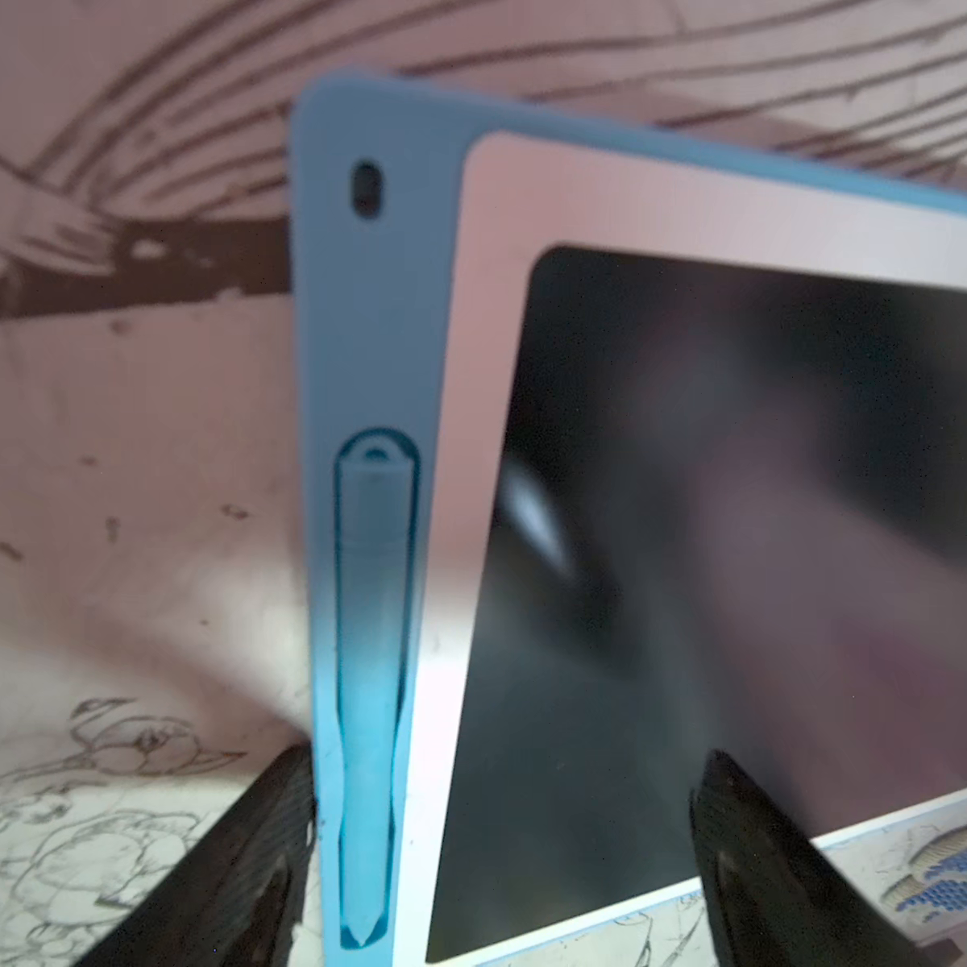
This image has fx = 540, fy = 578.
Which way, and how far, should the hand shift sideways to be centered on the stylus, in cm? 1.6 centimetres left or so.
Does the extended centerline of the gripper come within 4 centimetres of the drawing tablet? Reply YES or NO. NO
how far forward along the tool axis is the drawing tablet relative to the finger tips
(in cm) 1.3 centimetres ahead.
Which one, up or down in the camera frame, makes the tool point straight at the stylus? The answer is up.
